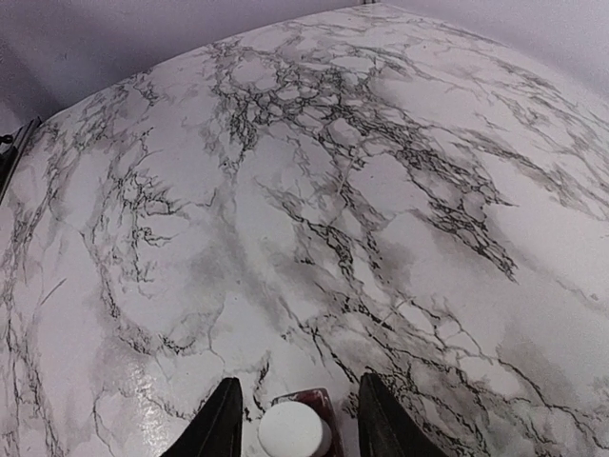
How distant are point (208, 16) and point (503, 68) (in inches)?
19.20

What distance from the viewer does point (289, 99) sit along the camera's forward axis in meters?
0.299

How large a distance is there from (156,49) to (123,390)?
1.813 feet

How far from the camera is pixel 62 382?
143 millimetres

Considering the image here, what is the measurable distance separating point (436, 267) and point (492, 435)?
0.090 m

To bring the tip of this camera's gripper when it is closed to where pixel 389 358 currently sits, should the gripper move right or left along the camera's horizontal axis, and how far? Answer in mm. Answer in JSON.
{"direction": "right", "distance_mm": 41}

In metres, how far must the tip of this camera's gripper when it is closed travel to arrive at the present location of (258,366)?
0.054

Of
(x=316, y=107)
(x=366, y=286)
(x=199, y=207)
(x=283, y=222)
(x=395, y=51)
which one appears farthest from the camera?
(x=395, y=51)

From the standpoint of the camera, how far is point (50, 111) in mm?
473

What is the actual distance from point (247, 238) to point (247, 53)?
0.334m

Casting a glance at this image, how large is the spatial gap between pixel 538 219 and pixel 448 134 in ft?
0.325

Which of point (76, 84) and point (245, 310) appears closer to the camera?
point (245, 310)

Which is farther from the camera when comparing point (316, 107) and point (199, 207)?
point (316, 107)

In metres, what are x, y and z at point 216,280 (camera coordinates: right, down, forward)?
(-0.044, 0.030, 0.177)

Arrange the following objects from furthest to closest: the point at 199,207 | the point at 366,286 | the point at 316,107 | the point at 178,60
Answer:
the point at 178,60, the point at 316,107, the point at 199,207, the point at 366,286

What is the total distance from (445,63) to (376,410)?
0.375 meters

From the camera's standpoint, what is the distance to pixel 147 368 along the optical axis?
0.480 ft

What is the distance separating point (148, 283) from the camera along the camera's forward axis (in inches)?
7.18

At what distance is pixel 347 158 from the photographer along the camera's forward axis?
0.229 m

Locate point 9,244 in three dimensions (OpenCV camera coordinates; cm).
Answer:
(-27.8, 1.8, 23.4)

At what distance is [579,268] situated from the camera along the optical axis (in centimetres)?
14.2

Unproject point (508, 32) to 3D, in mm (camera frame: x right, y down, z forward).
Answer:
(319, -290, 363)

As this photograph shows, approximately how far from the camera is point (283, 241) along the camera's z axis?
188mm

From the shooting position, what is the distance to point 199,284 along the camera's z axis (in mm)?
177

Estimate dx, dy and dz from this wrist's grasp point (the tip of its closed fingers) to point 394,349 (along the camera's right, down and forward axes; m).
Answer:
(0.043, 0.005, 0.044)

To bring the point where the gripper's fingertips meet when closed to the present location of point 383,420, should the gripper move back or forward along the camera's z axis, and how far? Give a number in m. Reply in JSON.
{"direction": "back", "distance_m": 0.024}

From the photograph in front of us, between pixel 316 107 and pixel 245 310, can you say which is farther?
pixel 316 107
